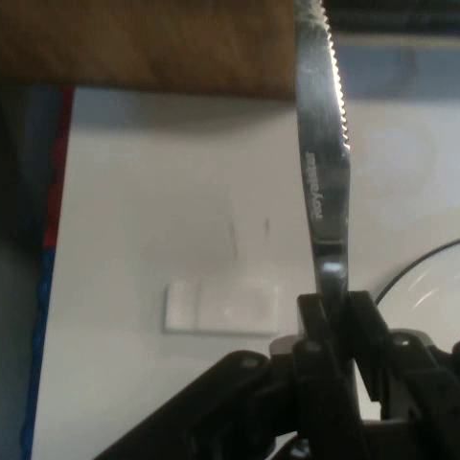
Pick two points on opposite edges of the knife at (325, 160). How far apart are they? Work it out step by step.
Physical size: about 1.4 cm
Edge pixels: (301, 163), (349, 159)
Apparent size = sqrt((349 - 301)^2 + (163 - 159)^2) = 48 px
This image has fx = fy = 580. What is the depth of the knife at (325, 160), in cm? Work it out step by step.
Distance from the camera = focal length * physical size / apparent size = 580 * 1.4 / 48 = 16.9 cm
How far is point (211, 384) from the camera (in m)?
0.12
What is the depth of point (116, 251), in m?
0.39
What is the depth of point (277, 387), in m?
0.13
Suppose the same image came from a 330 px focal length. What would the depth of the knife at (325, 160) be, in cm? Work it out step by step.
Distance from the camera = focal length * physical size / apparent size = 330 * 1.4 / 48 = 9.6 cm
